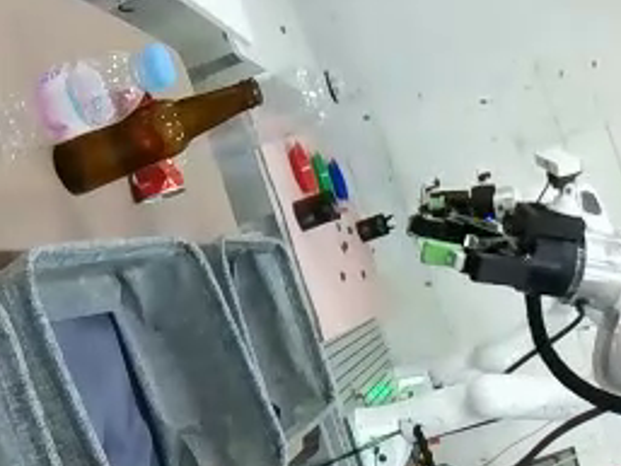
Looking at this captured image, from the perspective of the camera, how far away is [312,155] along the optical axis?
2559 millimetres

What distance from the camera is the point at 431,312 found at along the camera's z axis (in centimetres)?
365.3

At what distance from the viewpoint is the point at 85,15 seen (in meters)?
0.953

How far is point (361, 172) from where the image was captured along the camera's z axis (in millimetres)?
3737

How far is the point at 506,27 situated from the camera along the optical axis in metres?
3.581

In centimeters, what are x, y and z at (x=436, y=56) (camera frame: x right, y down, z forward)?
(54.2, -74.7, 365.6)

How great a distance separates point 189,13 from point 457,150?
2.226 m

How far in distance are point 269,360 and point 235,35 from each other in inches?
36.80

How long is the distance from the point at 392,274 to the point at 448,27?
1072mm

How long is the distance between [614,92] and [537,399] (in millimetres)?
1813

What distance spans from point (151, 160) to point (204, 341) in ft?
0.551

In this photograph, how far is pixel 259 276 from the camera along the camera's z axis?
3.599 feet

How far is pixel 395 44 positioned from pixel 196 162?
2696mm

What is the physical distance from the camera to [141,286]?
2.511ft

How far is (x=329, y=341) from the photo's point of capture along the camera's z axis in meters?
2.107

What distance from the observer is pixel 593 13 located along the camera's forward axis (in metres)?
3.496

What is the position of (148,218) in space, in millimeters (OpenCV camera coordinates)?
(-171, -16, 921)

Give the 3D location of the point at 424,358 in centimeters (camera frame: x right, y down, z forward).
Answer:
(48.6, 52.3, 366.0)
